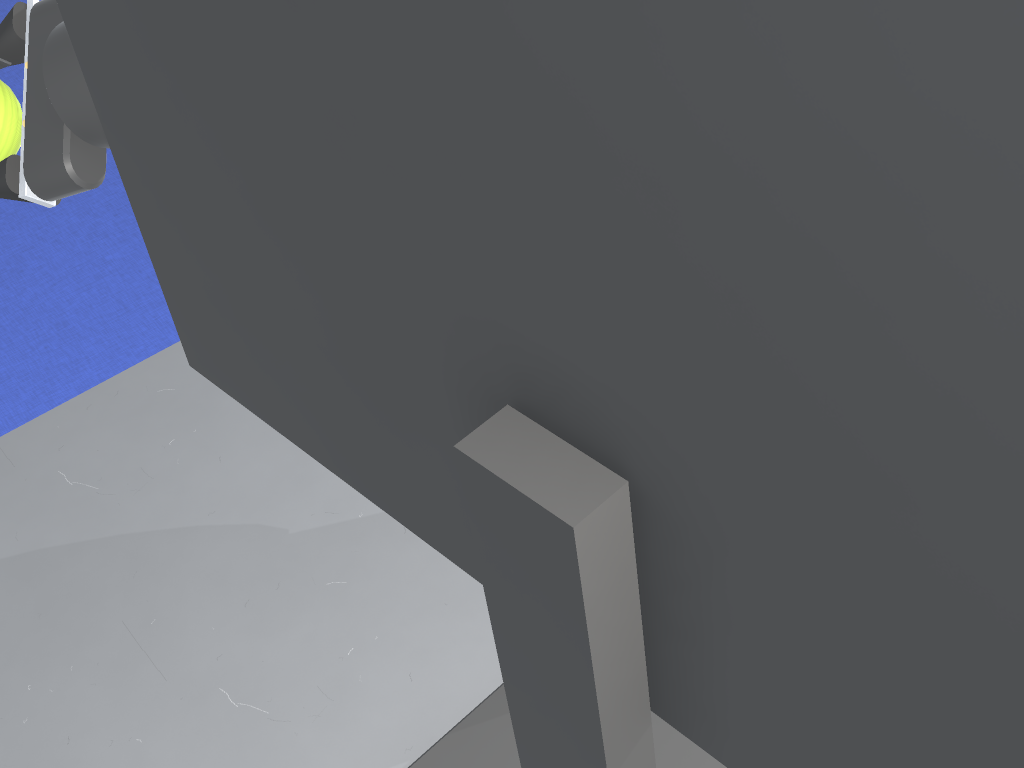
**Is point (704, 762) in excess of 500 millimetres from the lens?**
Yes.

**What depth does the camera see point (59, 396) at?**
2109 millimetres.

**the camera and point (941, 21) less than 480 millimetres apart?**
Yes.

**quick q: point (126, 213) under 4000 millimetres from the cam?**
Yes.

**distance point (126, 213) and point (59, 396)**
421 millimetres.

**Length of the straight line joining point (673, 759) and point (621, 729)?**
169 millimetres.

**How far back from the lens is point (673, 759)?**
708 millimetres.

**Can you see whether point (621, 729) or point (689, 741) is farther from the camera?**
Point (689, 741).

